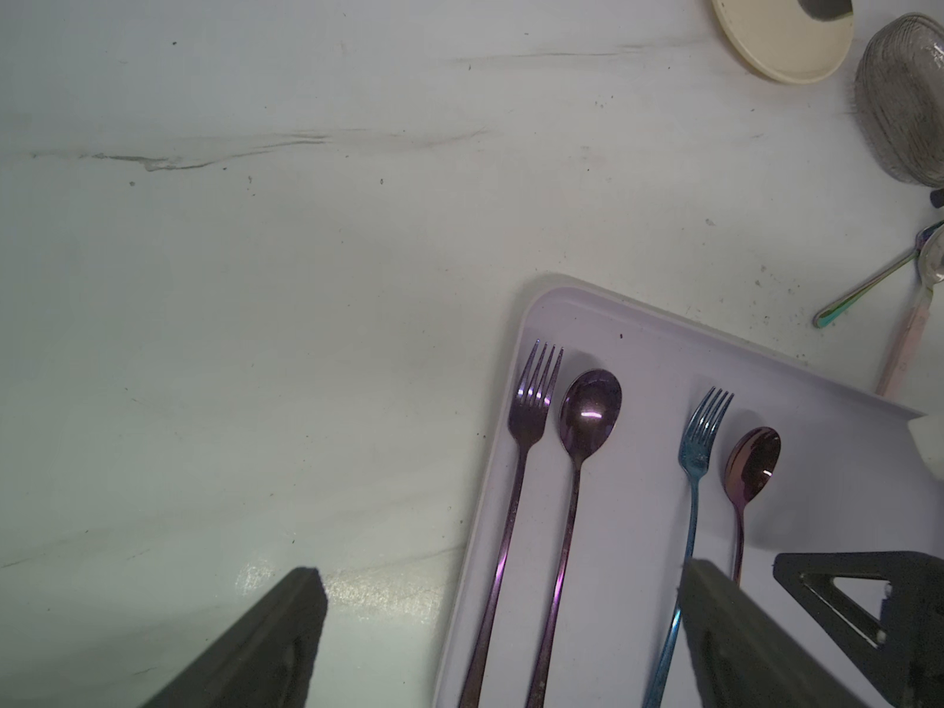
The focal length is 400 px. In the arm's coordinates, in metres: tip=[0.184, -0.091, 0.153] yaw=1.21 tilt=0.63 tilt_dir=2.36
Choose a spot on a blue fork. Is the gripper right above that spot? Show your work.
Blue fork: at (696, 446)
Where the gripper would land: (405, 471)
Offset right in the image ≈ 0.194 m
Offset up in the image ≈ 0.007 m
Image right, in the arm's axes = (cos(yaw), sin(yaw)) = (cos(1.21), sin(1.21)) = (0.353, 0.936)
Image up, in the arm's axes = (-sin(yaw), cos(yaw)) = (-0.936, 0.353)
Move = offset right · image right + offset up · image up = 0.194 · (0.353, 0.936) + 0.007 · (-0.936, 0.353) = (0.062, 0.184) m
Goal = tip + move = (0.184, -0.091) + (0.062, 0.184) = (0.246, 0.093) m
Distance to move = √(0.062² + 0.184²) = 0.194 m
Lined up (within 0.02 m)? 0.194 ≥ 0.02, so no
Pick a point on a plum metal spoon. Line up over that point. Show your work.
Plum metal spoon: at (751, 463)
Where the gripper would land: (405, 471)
Offset right in the image ≈ 0.227 m
Offset up in the image ≈ -0.004 m
Image right, in the arm's axes = (cos(yaw), sin(yaw)) = (cos(1.21), sin(1.21)) = (0.353, 0.936)
Image up, in the arm's axes = (-sin(yaw), cos(yaw)) = (-0.936, 0.353)
Move = offset right · image right + offset up · image up = 0.227 · (0.353, 0.936) + (-0.004) · (-0.936, 0.353) = (0.084, 0.211) m
Goal = tip + move = (0.184, -0.091) + (0.084, 0.211) = (0.268, 0.120) m
Distance to move = √(0.084² + 0.211²) = 0.227 m
Lined up before the move (within 0.02 m)? 0.227 ≥ 0.02, so no
